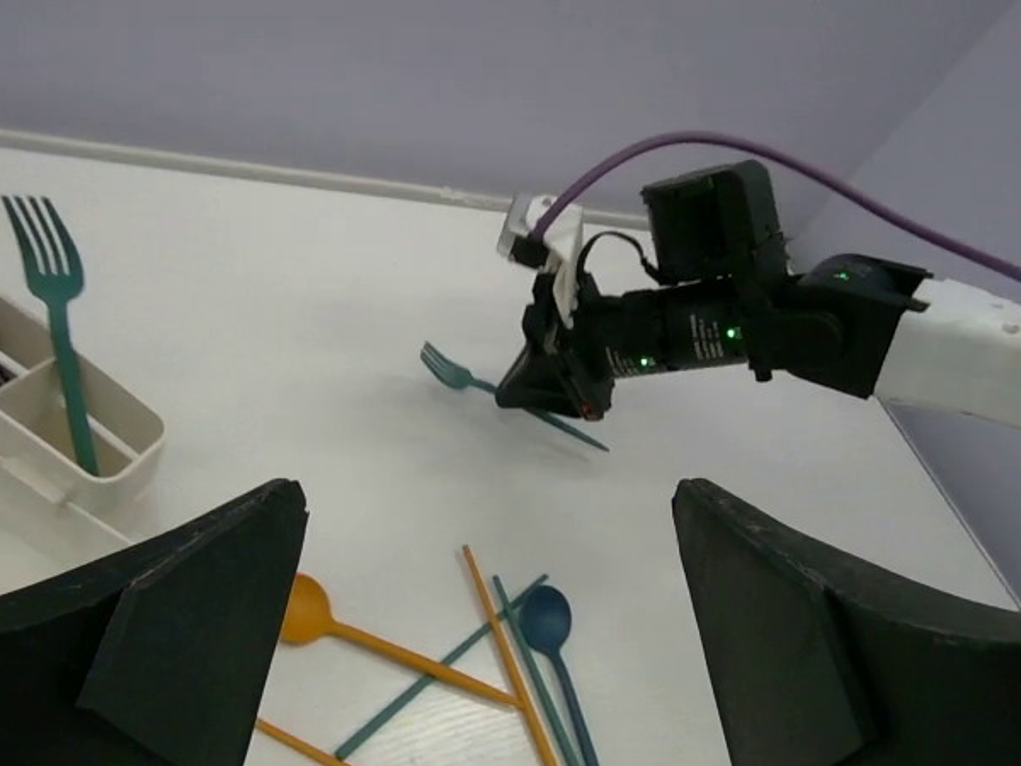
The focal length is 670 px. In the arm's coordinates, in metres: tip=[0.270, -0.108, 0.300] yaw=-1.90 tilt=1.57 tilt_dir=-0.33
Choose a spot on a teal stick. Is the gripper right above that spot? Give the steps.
Teal stick: pixel (356, 741)
Going straight down, the gripper lands at: (300, 762)
Error right in the picture ≈ 0.028 m
Error up in the picture ≈ 0.013 m
Picture right, in the arm's axes = (cos(yaw), sin(yaw)) = (cos(-1.90), sin(-1.90)) = (-0.323, -0.946)
Picture up, in the arm's axes = (-sin(yaw), cos(yaw)) = (0.946, -0.323)
Move = error right × picture right + error up × picture up = 0.028 × (-0.323, -0.946) + 0.013 × (0.946, -0.323) = (0.003, -0.031) m
Target = tip + move = (0.270, -0.108) + (0.003, -0.031) = (0.273, -0.139) m
Length of the move = √(0.003² + (-0.031)²) = 0.031 m
Lined up (within 0.02 m)? 0.031 ≥ 0.02, so no
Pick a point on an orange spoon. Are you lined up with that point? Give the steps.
Orange spoon: pixel (310, 620)
Going straight down, the gripper lands at: (300, 762)
Error right in the picture ≈ -0.009 m
Error up in the picture ≈ 0.076 m
Picture right, in the arm's axes = (cos(yaw), sin(yaw)) = (cos(-1.90), sin(-1.90)) = (-0.323, -0.946)
Picture up, in the arm's axes = (-sin(yaw), cos(yaw)) = (0.946, -0.323)
Move = error right × picture right + error up × picture up = -0.009 × (-0.323, -0.946) + 0.076 × (0.946, -0.323) = (0.075, -0.016) m
Target = tip + move = (0.270, -0.108) + (0.075, -0.016) = (0.345, -0.124) m
Length of the move = √(0.075² + (-0.016)²) = 0.077 m
Lined up (within 0.02 m)? 0.077 ≥ 0.02, so no
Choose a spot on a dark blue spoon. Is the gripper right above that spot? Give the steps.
Dark blue spoon: pixel (545, 611)
Going straight down, the gripper lands at: (300, 762)
Error right in the picture ≈ 0.145 m
Error up in the picture ≈ 0.104 m
Picture right, in the arm's axes = (cos(yaw), sin(yaw)) = (cos(-1.90), sin(-1.90)) = (-0.323, -0.946)
Picture up, in the arm's axes = (-sin(yaw), cos(yaw)) = (0.946, -0.323)
Move = error right × picture right + error up × picture up = 0.145 × (-0.323, -0.946) + 0.104 × (0.946, -0.323) = (0.052, -0.171) m
Target = tip + move = (0.270, -0.108) + (0.052, -0.171) = (0.322, -0.279) m
Length of the move = √(0.052² + (-0.171)²) = 0.179 m
Lined up (within 0.02 m)? 0.179 ≥ 0.02, so no
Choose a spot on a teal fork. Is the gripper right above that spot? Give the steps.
Teal fork: pixel (50, 254)
Going straight down, the gripper lands at: (300, 762)
Error right in the picture ≈ -0.160 m
Error up in the picture ≈ 0.155 m
Picture right, in the arm's axes = (cos(yaw), sin(yaw)) = (cos(-1.90), sin(-1.90)) = (-0.323, -0.946)
Picture up, in the arm's axes = (-sin(yaw), cos(yaw)) = (0.946, -0.323)
Move = error right × picture right + error up × picture up = -0.160 × (-0.323, -0.946) + 0.155 × (0.946, -0.323) = (0.198, 0.101) m
Target = tip + move = (0.270, -0.108) + (0.198, 0.101) = (0.468, -0.007) m
Length of the move = √(0.198² + 0.101²) = 0.222 m
Lined up (within 0.02 m)? 0.222 ≥ 0.02, so no
